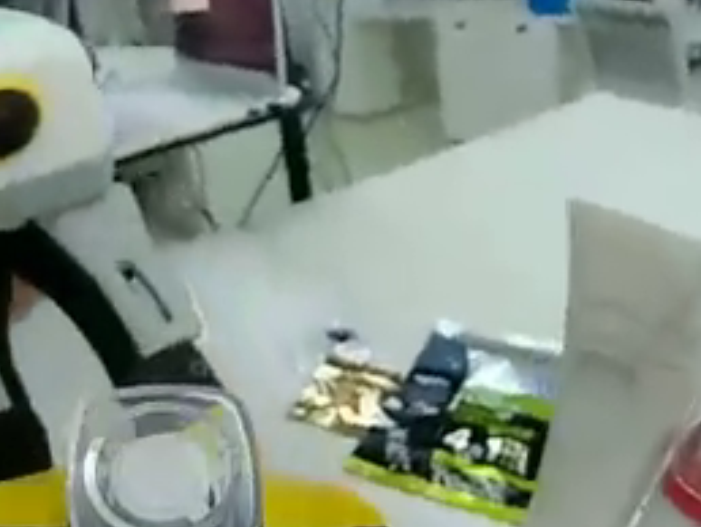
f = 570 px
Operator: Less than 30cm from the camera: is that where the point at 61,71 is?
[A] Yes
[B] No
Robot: [A] Yes
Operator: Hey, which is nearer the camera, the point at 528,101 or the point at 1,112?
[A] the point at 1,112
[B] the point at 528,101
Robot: [A] the point at 1,112
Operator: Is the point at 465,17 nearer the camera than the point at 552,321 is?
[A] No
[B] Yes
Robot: [A] No
